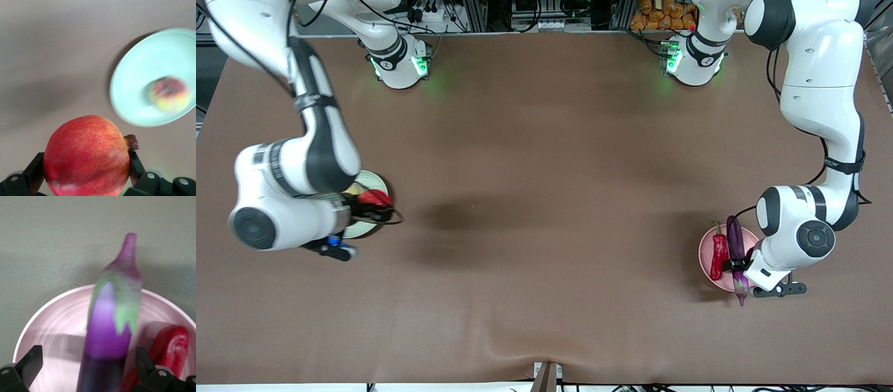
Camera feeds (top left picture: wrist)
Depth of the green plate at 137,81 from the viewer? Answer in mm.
345
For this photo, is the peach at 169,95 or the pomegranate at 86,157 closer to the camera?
pomegranate
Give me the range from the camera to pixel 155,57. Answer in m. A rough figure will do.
0.32
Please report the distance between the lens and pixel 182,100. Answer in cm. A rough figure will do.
31
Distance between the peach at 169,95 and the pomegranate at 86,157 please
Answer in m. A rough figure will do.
0.25
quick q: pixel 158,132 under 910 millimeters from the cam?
Yes
